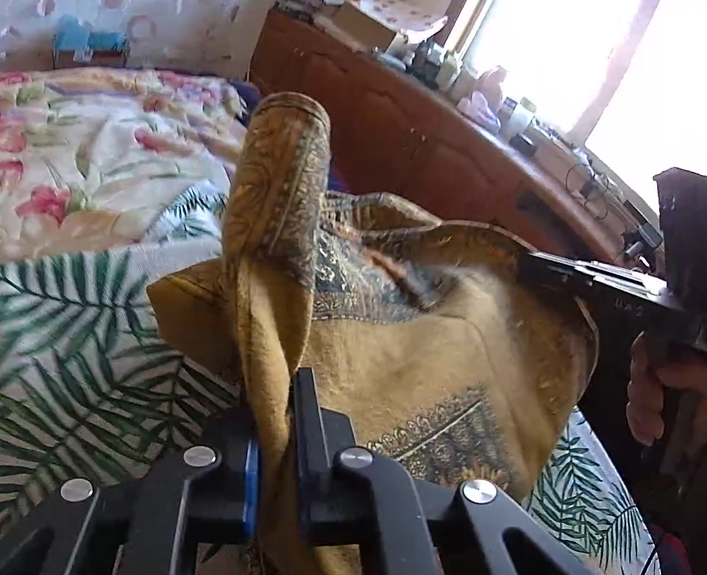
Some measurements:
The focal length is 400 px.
Work out how far point (391, 499) is from the camera's viewpoint. -> 0.067 meters
What's the camera's distance to point (603, 151)? -> 1.286 meters
How far back from the lens is point (178, 397)? -> 0.151 meters
